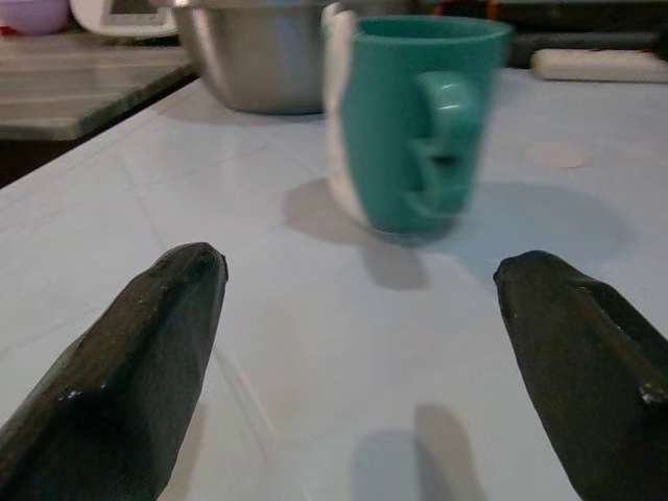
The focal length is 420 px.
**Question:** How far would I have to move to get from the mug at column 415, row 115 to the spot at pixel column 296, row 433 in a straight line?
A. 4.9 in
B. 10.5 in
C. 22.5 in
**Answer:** A

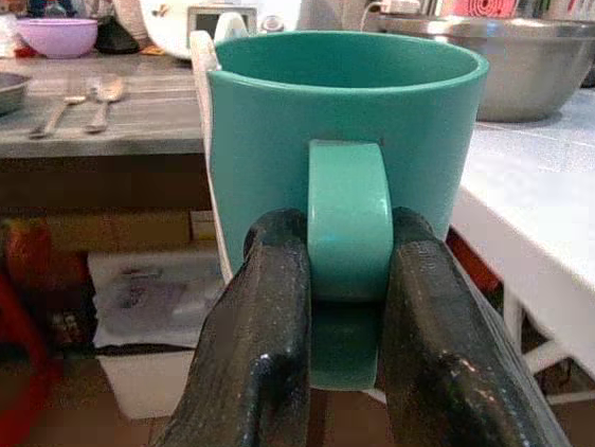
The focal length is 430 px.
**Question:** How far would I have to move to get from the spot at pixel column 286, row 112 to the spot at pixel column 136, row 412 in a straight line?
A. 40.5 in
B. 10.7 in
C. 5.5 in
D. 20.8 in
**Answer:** A

